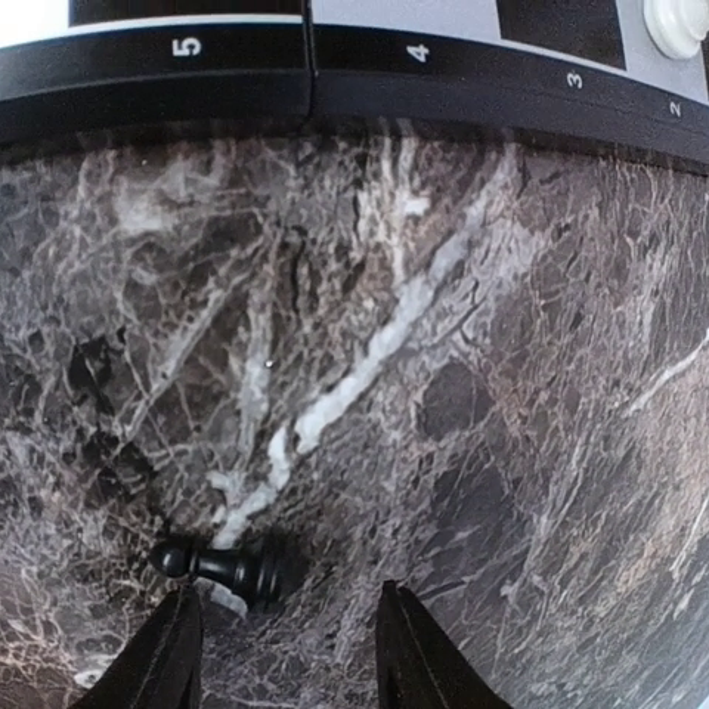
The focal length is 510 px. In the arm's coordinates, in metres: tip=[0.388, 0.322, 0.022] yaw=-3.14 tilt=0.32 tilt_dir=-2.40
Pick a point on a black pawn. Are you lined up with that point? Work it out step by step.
Black pawn: pixel (260, 572)
Spot straight below the gripper: (282, 595)
Gap right in the picture ≈ -0.005 m
Gap up in the picture ≈ 0.010 m
Picture right, in the arm's axes = (cos(yaw), sin(yaw)) = (cos(-3.14), sin(-3.14)) = (-1.000, -0.002)
Picture up, in the arm's axes = (-sin(yaw), cos(yaw)) = (0.002, -1.000)
Move = gap right · picture right + gap up · picture up = -0.005 · (-1.000, -0.002) + 0.010 · (0.002, -1.000) = (0.005, -0.010) m
New position = tip + move = (0.388, 0.322) + (0.005, -0.010) = (0.393, 0.312) m
Distance to move = √(0.005² + (-0.010)²) = 0.011 m
Lined up (within 0.02 m)? 0.011 < 0.02, so yes
